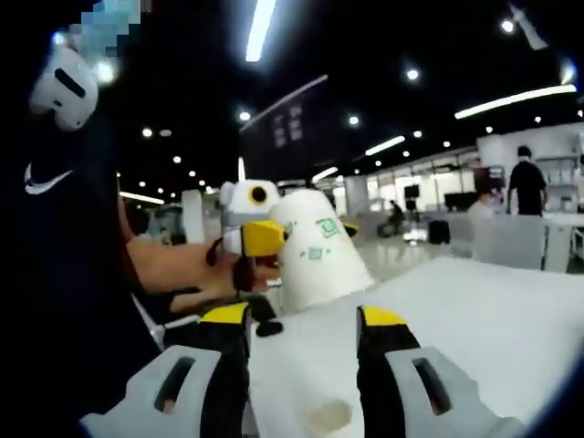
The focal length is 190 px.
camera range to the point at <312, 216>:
0.13 metres
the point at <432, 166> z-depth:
4.80 metres
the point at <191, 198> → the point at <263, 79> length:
4.98 metres
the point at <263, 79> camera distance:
1.88 metres
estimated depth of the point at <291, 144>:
0.70 metres
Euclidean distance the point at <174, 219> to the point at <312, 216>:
6.84 metres
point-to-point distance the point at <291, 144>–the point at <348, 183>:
5.77 metres
